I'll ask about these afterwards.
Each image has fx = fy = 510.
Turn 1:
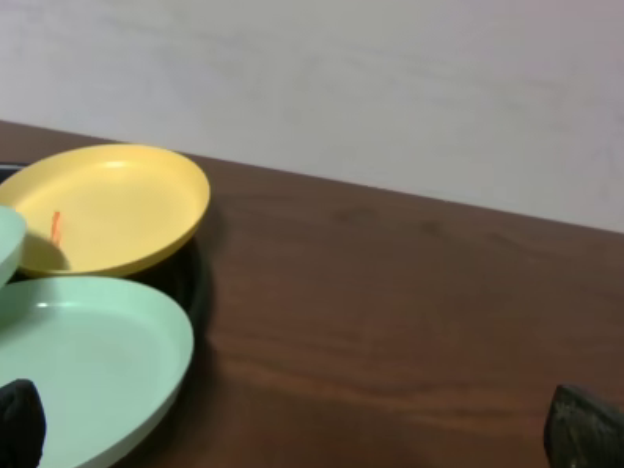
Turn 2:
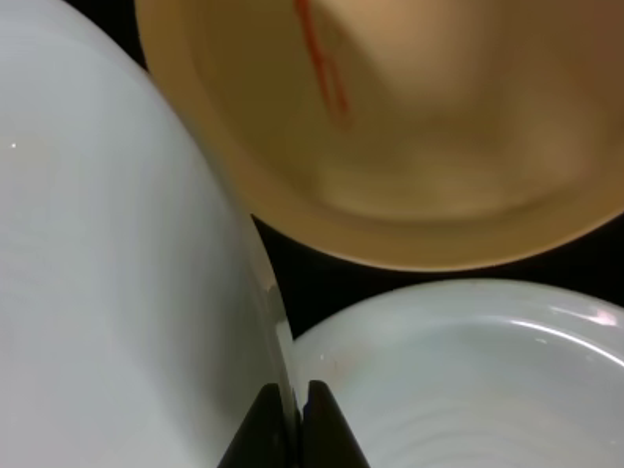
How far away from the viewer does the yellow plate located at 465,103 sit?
Measured from the camera, the yellow plate located at 465,103 is 17.2 centimeters away.
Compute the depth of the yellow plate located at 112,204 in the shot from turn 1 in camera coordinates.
The yellow plate located at 112,204 in the shot from turn 1 sits 43.4 centimeters from the camera.
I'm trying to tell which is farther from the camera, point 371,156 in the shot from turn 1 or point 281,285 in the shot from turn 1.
Measured from the camera, the farther of point 371,156 in the shot from turn 1 and point 281,285 in the shot from turn 1 is point 371,156 in the shot from turn 1.
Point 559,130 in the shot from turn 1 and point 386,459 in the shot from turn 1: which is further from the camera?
Seen from the camera, of point 559,130 in the shot from turn 1 and point 386,459 in the shot from turn 1 the further one is point 559,130 in the shot from turn 1.
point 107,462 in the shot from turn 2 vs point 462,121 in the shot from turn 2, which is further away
From the camera's viewpoint, the farther of point 107,462 in the shot from turn 2 and point 462,121 in the shot from turn 2 is point 462,121 in the shot from turn 2.
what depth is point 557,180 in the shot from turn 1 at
The range from the camera to point 557,180 in the shot from turn 1 is 57.5 centimeters.
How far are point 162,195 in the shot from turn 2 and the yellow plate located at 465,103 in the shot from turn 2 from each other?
The real-world distance between point 162,195 in the shot from turn 2 and the yellow plate located at 465,103 in the shot from turn 2 is approximately 10.7 centimeters.
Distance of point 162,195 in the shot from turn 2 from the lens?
The distance from the camera to point 162,195 in the shot from turn 2 comes out to 11.7 centimeters.
